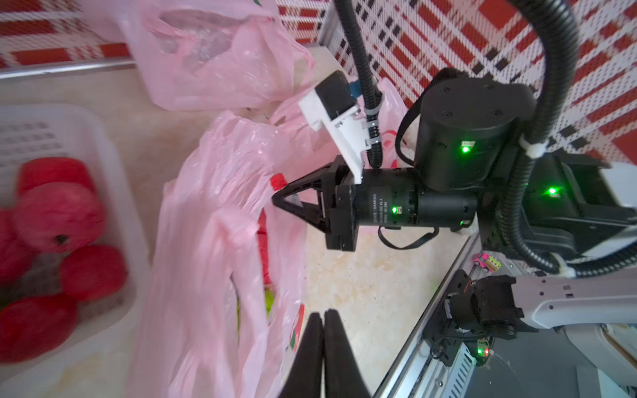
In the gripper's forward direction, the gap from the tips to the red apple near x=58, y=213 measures 0.135 metres.
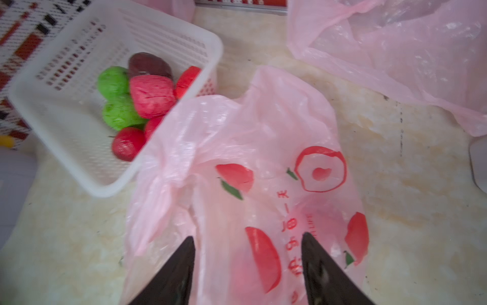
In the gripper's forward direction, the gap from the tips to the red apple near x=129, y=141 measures 0.189 metres.
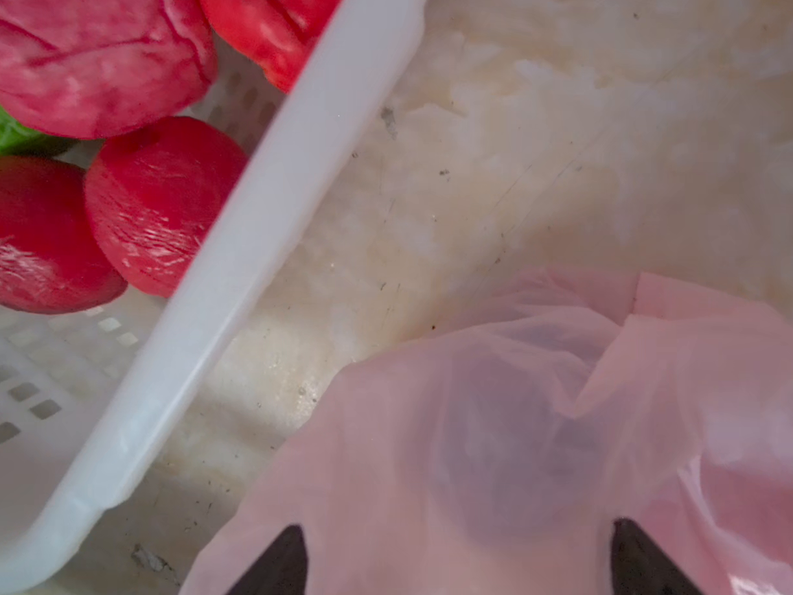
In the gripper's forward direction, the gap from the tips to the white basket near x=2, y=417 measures 0.055 metres.
